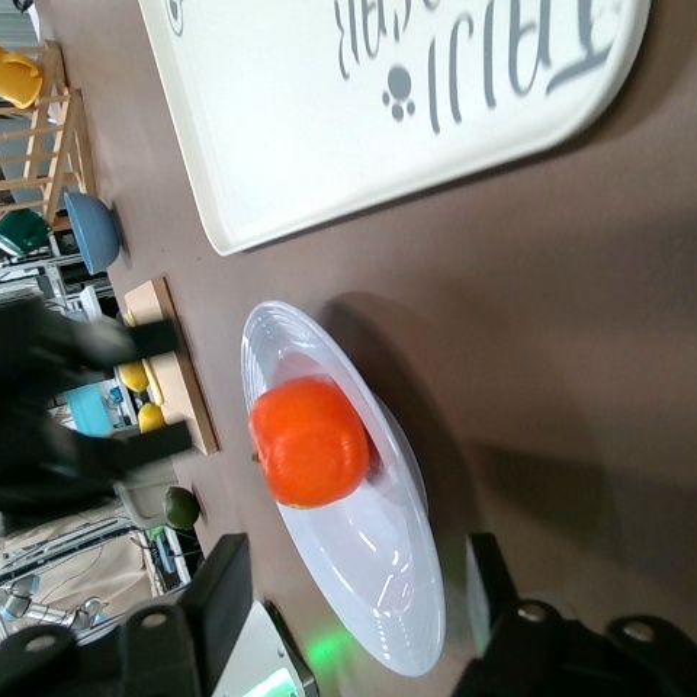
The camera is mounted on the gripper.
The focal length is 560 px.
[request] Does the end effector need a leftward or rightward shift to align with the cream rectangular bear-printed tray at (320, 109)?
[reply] Left.
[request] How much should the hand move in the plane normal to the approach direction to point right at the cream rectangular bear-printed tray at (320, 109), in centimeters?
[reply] Left 2.3 cm and up 16.0 cm.
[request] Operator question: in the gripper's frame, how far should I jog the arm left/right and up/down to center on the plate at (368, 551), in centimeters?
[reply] Left 0.5 cm and down 8.7 cm.
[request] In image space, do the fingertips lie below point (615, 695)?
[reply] No.
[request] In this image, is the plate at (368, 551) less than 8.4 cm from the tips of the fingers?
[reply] No.
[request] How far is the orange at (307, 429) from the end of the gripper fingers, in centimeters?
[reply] Approximately 11.9 cm.
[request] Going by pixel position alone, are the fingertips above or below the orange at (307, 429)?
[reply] Below.
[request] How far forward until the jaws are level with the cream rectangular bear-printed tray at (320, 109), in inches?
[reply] Approximately 4.6 in.
